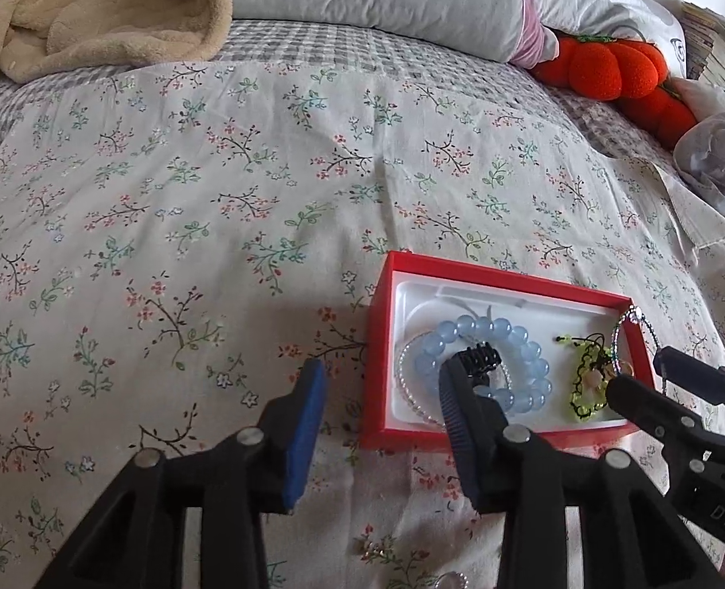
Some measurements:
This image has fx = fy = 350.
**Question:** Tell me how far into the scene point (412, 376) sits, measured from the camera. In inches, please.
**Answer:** Approximately 6.3 in.

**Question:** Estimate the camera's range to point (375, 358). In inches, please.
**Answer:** Depth: 6.6 in.

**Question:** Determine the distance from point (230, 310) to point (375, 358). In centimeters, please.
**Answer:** Roughly 9.7 cm in a straight line.

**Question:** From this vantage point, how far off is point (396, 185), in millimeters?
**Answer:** I'd estimate 303 mm.

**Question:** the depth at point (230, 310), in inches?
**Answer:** Depth: 8.1 in.

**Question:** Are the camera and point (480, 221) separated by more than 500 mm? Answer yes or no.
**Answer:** No.

